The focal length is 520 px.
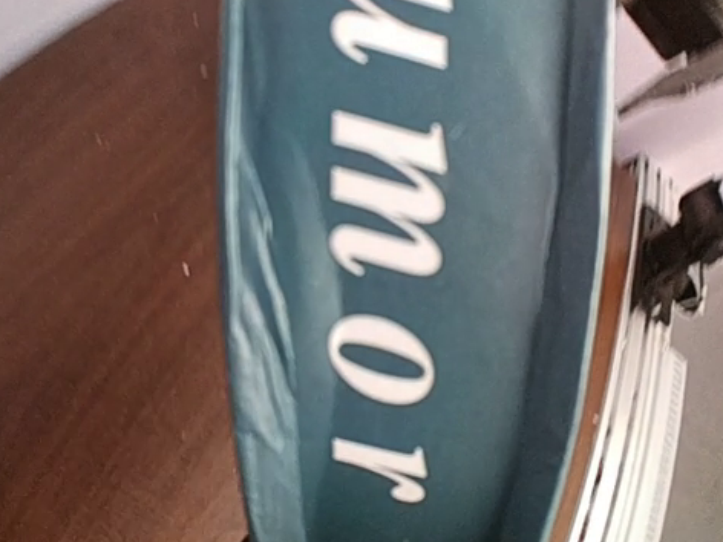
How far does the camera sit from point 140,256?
390 millimetres

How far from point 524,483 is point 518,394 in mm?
13

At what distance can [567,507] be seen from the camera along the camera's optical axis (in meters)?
0.427

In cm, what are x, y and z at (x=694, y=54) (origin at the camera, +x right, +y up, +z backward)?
(20.9, 13.6, -25.7)

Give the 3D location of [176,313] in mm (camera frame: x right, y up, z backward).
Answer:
(-143, -33, -383)

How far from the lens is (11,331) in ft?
1.066

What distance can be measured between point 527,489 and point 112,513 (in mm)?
339

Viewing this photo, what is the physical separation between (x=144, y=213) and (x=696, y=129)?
2.499 ft

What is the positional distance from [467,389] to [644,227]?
2.342 feet

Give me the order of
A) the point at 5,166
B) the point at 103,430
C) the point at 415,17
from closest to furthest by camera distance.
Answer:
the point at 415,17 → the point at 103,430 → the point at 5,166

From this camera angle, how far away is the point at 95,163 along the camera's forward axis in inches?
16.03

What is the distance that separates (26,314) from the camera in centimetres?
33.5

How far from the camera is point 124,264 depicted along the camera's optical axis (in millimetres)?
382

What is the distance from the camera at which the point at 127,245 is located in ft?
1.278

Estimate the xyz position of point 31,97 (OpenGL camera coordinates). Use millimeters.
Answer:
(-318, 163, -407)

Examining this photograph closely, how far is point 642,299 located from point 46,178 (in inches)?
26.34

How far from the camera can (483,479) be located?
0.062 m

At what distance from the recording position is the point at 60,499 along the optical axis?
0.292 metres

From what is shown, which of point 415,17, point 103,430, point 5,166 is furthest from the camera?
point 5,166

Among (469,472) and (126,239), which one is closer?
(469,472)

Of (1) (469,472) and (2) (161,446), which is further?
(2) (161,446)

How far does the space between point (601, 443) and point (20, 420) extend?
1.712ft

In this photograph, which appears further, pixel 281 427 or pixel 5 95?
pixel 5 95
